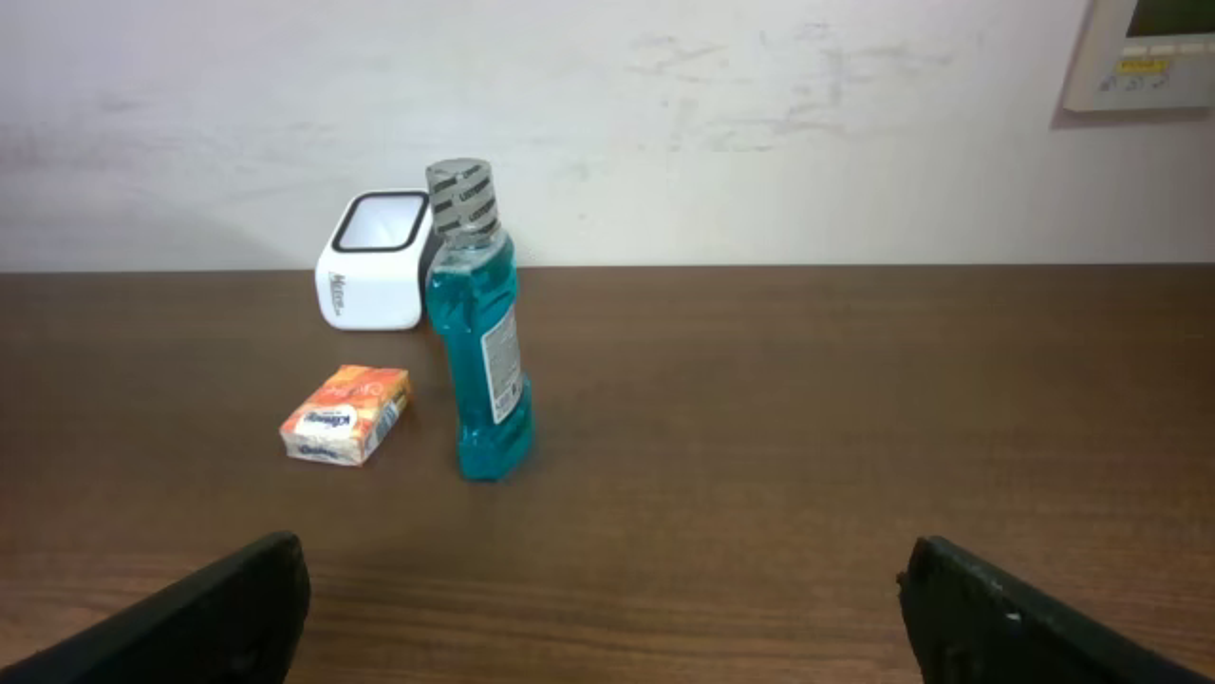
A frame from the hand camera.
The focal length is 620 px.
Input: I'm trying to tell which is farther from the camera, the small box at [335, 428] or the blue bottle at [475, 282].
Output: The small box
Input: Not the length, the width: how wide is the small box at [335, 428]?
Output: 78 mm
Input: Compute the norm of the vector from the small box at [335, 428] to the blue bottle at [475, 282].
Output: 153 mm
